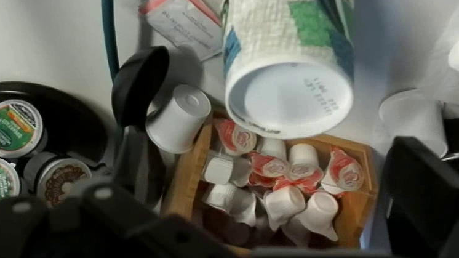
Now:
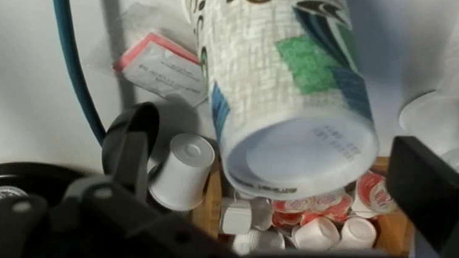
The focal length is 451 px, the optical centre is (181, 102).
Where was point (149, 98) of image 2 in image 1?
[164, 44]
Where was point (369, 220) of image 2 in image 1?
[334, 196]
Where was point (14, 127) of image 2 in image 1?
[36, 49]
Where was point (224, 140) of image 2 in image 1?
[231, 74]
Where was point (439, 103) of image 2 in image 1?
[416, 100]
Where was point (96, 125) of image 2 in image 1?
[113, 59]
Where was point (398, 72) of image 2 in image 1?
[386, 65]
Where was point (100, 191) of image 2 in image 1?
on the gripper
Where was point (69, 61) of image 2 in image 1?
out of view
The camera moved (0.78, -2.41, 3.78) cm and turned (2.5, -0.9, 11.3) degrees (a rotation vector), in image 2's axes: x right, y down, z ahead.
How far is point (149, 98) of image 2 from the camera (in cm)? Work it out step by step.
Match in image 1: (164, 44)
Lens distortion: small
With the camera's turn undone = (164, 44) rotated by (-2.5, 0.9, -11.3) degrees = (162, 68)
Parallax in y = 68 - 98 = -30 px
Pixels from centre = 68 - 102 = -34 px
Depth = (focal length * move down - pixels from centre * move ahead) / parallax = (451 * (-2.41) - (-34) * 3.78) / (-30) = (-1086.91 - (-128.52)) / (-30) = -958.39 / (-30) = 31.9 cm
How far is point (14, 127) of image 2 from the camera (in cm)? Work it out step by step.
Match in image 1: (36, 49)
Lens distortion: small
With the camera's turn undone = (36, 49) rotated by (-2.5, 0.9, -11.3) degrees = (39, 97)
Parallax in y = 97 - 127 = -30 px
Pixels from centre = 97 - 102 = -5 px
Depth = (focal length * move down - pixels from centre * move ahead) / parallax = (451 * (-2.41) - (-5) * 3.78) / (-30) = (-1086.91 - (-18.9)) / (-30) = -1068.01 / (-30) = 35.6 cm
